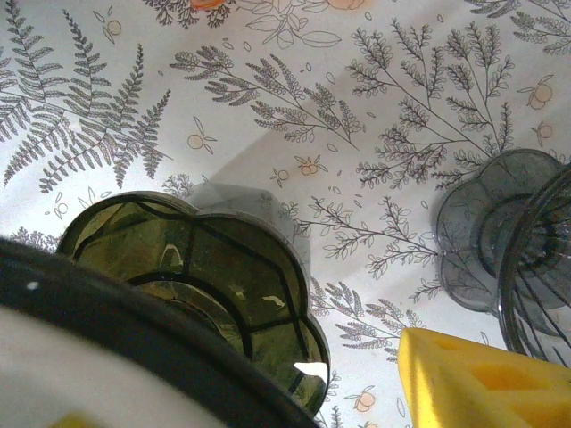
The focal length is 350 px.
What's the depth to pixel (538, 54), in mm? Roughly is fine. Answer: That's 183mm.
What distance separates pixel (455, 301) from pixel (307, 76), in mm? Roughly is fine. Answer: Somewhere around 155mm.
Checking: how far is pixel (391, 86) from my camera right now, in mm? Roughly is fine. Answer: About 187mm from the camera.
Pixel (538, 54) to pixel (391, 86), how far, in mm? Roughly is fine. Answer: About 79mm, straight-line.
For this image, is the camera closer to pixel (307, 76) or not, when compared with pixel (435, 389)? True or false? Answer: False.
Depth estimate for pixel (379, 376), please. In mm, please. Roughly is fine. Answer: I'd say 211mm.
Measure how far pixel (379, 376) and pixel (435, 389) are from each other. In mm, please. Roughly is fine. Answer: Estimated: 154mm.
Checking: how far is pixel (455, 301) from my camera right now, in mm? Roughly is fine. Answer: 204mm from the camera.
